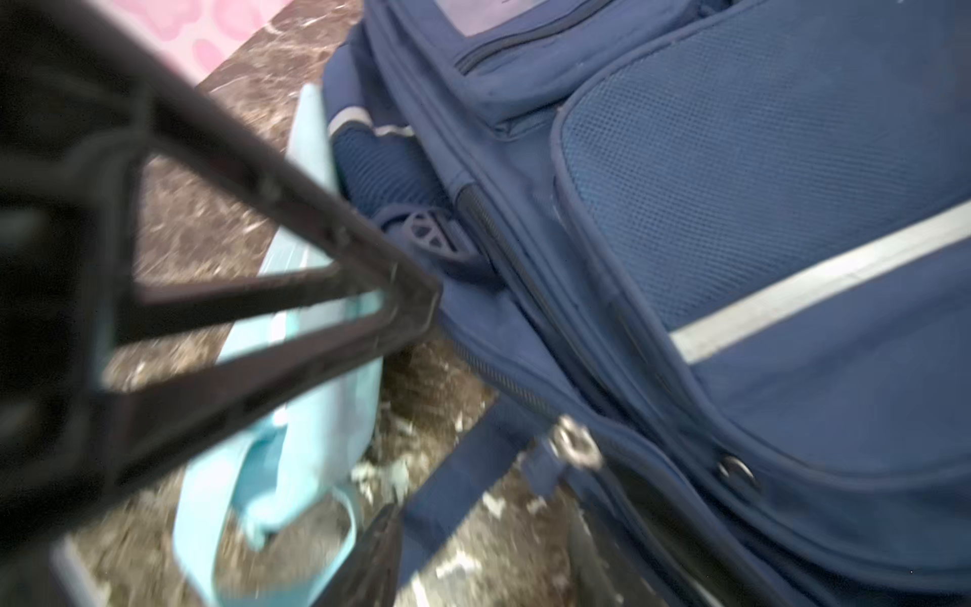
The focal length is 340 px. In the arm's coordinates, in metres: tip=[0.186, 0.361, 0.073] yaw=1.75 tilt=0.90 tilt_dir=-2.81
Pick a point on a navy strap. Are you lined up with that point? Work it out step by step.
Navy strap: pixel (480, 460)
Spot straight below the gripper: (512, 487)
Error right in the picture ~ -0.014 m
Error up in the picture ~ 0.011 m
Picture right, in the arm's axes = (cos(yaw), sin(yaw)) = (cos(1.75), sin(1.75)) = (-0.178, 0.984)
Picture up, in the arm's axes = (-sin(yaw), cos(yaw)) = (-0.984, -0.178)
Move = error right * picture right + error up * picture up = -0.014 * (-0.178, 0.984) + 0.011 * (-0.984, -0.178) = (-0.008, -0.016) m
Target = tip + move = (0.186, 0.361) + (-0.008, -0.016) = (0.178, 0.345) m
Length of the move = sqrt((-0.008)**2 + (-0.016)**2) = 0.018 m
Lined up (within 0.02 m)? 0.018 < 0.02, so yes
